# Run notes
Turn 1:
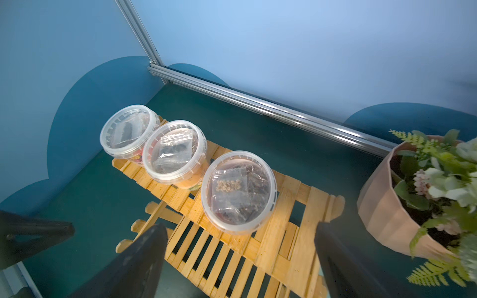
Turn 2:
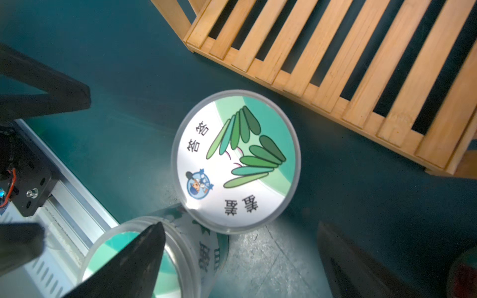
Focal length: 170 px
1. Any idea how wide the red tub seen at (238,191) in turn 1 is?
Around 6.7cm
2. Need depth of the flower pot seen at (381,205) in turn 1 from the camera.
Around 31.7cm
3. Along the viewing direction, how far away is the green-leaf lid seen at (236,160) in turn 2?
Around 10.6cm
